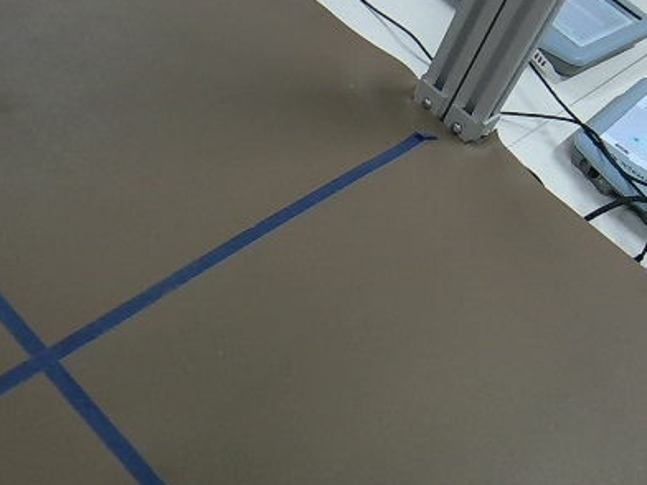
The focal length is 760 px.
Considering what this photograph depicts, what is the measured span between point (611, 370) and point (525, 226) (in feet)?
0.42

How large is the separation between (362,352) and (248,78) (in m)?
0.26

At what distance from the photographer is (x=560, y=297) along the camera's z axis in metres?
0.55

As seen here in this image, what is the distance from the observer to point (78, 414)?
0.39m

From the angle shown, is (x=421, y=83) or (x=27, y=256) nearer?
(x=27, y=256)

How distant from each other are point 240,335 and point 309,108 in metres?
0.23

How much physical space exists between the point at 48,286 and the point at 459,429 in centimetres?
25.4

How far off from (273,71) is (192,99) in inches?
3.21

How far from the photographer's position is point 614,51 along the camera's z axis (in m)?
0.99

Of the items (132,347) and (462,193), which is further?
(462,193)

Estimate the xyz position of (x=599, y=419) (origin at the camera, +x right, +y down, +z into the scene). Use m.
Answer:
(0.177, 0.114, 0.485)

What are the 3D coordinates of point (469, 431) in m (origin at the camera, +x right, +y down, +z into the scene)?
(0.087, 0.113, 0.452)

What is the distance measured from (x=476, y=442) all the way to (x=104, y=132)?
0.32 meters

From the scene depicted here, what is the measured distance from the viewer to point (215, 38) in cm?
62.7

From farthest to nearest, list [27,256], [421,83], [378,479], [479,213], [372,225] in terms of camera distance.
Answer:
[421,83] → [479,213] → [372,225] → [27,256] → [378,479]

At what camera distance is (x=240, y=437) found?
0.41 m

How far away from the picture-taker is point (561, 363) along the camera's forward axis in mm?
507

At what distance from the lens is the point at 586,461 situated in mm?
462

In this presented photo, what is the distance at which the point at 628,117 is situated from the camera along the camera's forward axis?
0.88 metres

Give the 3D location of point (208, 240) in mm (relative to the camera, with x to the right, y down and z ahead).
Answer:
(-74, -1, 491)

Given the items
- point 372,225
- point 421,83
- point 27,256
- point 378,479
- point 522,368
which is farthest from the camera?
point 421,83

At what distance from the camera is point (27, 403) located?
0.39m

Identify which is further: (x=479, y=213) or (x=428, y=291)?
(x=479, y=213)
